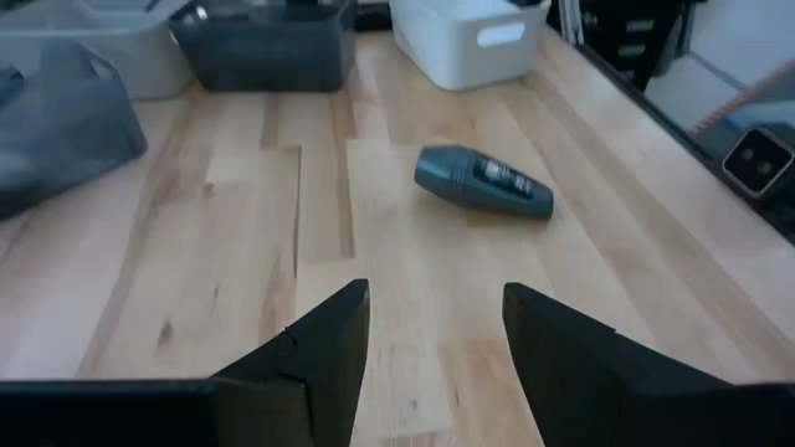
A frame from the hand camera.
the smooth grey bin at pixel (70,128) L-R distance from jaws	Left by 295 mm
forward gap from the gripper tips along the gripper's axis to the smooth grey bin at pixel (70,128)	252 mm
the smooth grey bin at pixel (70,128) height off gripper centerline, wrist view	Up by 19 mm
